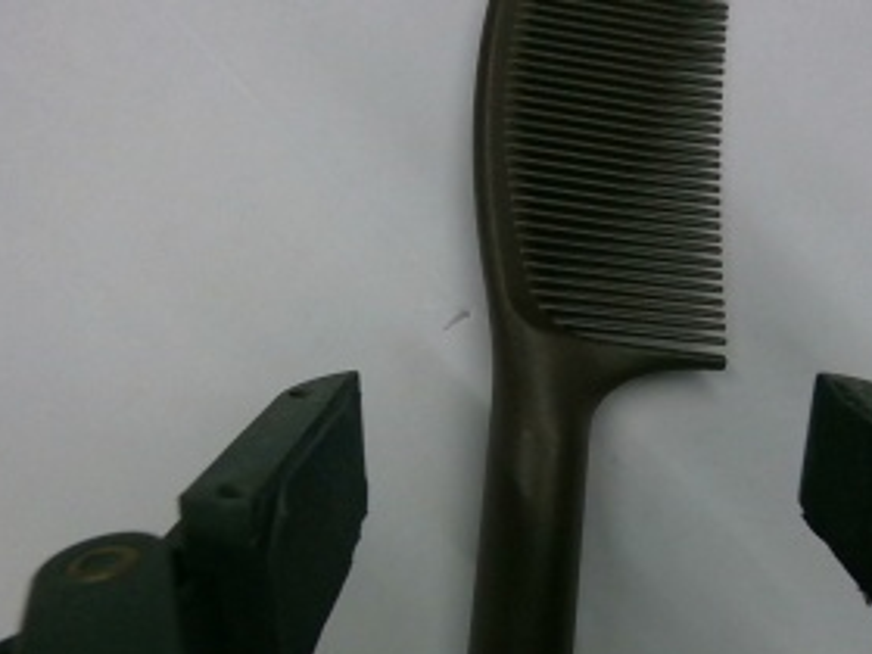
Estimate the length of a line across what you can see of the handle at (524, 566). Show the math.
Actual span: about 1.8 cm
Edges: (482, 563), (578, 571)
Span in the image = sqrt((578 - 482)^2 + (571 - 563)^2) = 96 px
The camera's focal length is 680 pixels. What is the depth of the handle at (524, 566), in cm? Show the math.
Depth = focal length * actual span / span in the image = 680 * 1.8 / 96 = 12.8 cm
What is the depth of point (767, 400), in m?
0.139
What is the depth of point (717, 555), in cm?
13.4
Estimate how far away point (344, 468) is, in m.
0.088
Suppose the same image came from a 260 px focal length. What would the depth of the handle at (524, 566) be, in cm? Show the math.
Depth = focal length * actual span / span in the image = 260 * 1.8 / 96 = 4.9 cm
